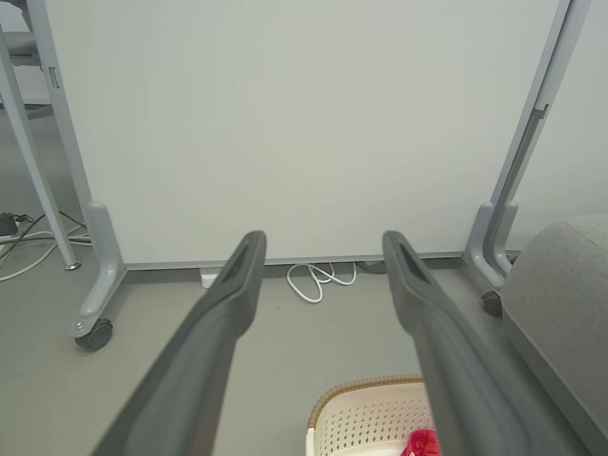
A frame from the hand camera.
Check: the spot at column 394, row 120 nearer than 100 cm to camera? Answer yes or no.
yes
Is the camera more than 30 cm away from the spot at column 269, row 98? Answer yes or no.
yes
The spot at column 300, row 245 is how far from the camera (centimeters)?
approximately 80 cm
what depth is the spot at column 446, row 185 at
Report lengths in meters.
approximately 0.75 m
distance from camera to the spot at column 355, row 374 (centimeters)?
approximately 62 cm
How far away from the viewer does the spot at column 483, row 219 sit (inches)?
approximately 32 in
